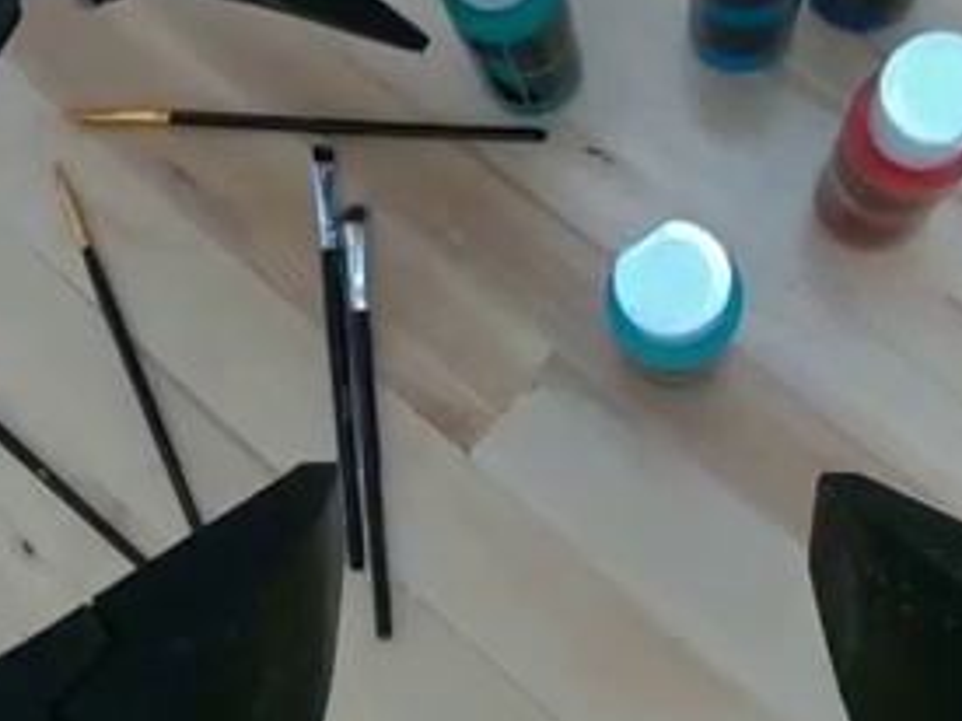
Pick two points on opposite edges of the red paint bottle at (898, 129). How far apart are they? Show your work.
True size: about 3.3 cm
Edge pixels: (857, 93), (959, 184)
Size in the image = sqrt((959 - 857)^2 + (184 - 93)^2) = 137 px
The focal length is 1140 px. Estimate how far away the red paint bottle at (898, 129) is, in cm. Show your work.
Distance from the camera = focal length * true size / size in the image = 1140 * 3.3 / 137 = 27.5 cm
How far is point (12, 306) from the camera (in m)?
0.400
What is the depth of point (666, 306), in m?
0.259
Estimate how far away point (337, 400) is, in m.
0.368
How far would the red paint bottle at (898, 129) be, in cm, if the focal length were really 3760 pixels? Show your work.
Distance from the camera = focal length * true size / size in the image = 3760 * 3.3 / 137 = 90.6 cm
